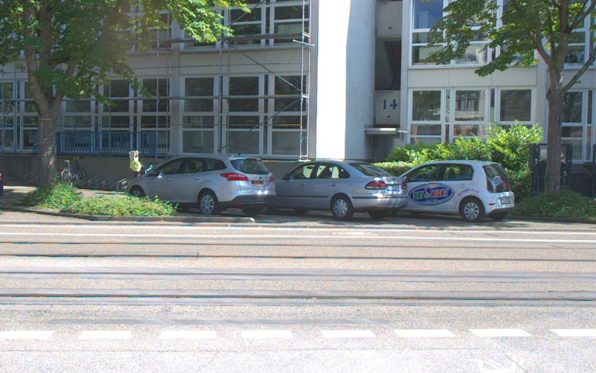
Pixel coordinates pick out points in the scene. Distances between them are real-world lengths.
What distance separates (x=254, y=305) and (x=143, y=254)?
386 centimetres

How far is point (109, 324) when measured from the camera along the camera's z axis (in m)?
6.81

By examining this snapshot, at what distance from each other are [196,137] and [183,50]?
10.3 feet

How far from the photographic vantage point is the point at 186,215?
688 inches

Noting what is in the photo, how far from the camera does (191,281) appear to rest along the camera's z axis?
351 inches

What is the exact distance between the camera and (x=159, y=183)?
62.7ft

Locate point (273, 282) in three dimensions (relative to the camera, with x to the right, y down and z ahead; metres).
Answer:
(-0.29, 1.09, 8.91)

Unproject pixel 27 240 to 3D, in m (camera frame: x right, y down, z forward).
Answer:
(-4.63, 0.87, 12.58)

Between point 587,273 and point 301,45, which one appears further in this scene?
point 301,45

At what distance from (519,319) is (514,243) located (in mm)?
6457

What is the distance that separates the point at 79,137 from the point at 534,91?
711 inches

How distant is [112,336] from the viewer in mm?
6414

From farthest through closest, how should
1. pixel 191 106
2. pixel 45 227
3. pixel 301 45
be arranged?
pixel 191 106
pixel 301 45
pixel 45 227

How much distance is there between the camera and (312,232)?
15.0 m

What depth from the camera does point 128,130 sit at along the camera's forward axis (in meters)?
29.0

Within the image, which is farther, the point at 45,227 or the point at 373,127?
the point at 373,127

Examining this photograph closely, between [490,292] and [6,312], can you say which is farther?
[490,292]

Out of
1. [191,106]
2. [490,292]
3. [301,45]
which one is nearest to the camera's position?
[490,292]

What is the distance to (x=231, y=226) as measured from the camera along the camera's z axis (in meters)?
16.5

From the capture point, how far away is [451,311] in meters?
7.66

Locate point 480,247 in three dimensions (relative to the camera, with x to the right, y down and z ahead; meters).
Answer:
(3.11, 0.98, 12.95)

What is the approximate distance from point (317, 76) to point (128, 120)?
25.8 feet

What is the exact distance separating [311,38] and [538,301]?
63.0 ft
